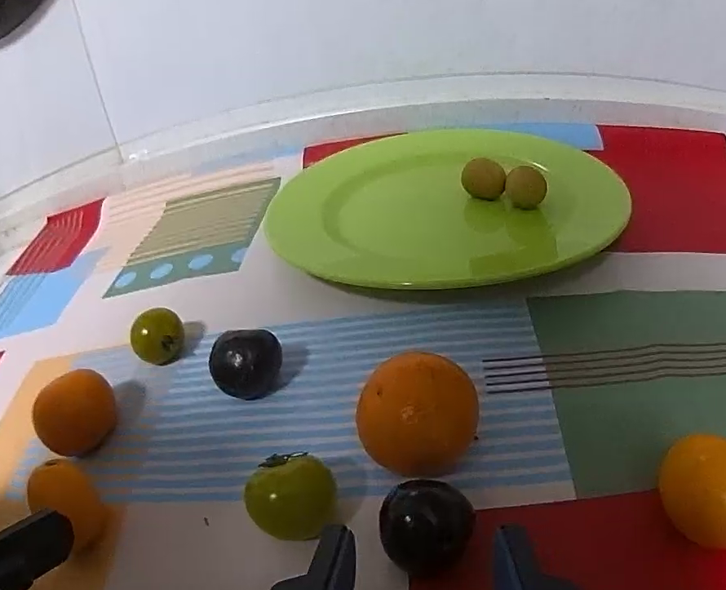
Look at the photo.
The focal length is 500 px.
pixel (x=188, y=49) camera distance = 38.2 centimeters.
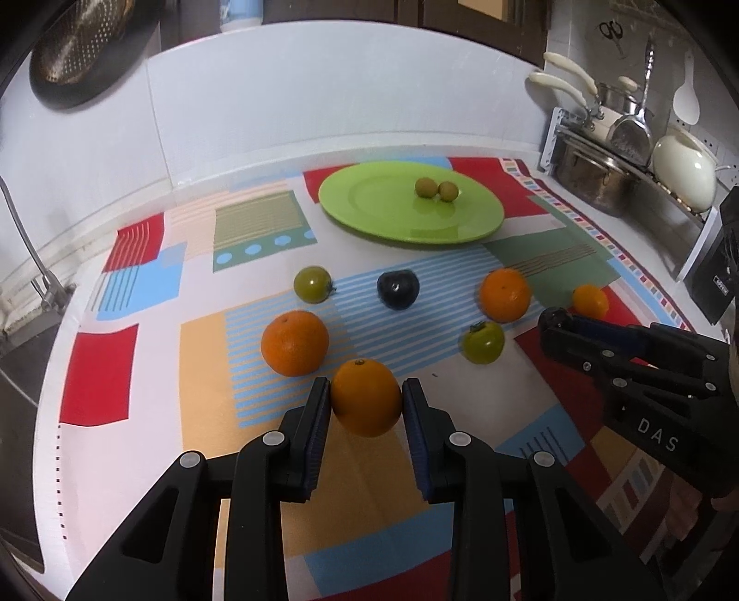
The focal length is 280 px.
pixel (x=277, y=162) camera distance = 33.4 centimeters.
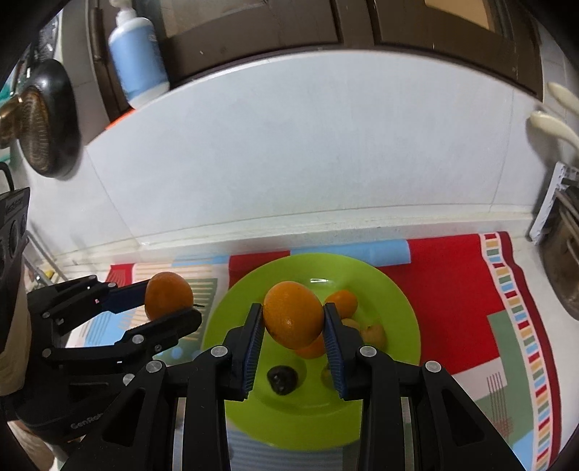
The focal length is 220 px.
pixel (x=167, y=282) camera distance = 13.0 centimeters.
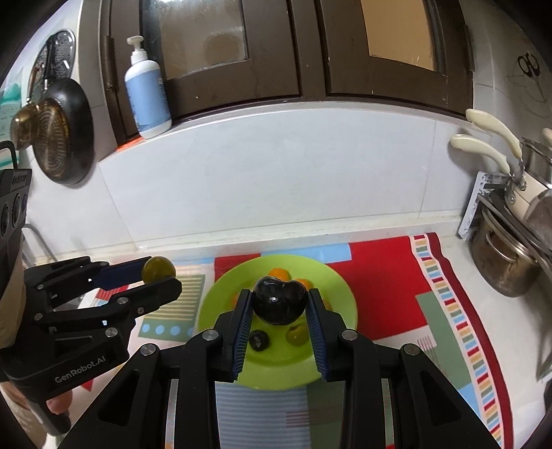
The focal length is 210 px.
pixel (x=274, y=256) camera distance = 35.4 centimeters.
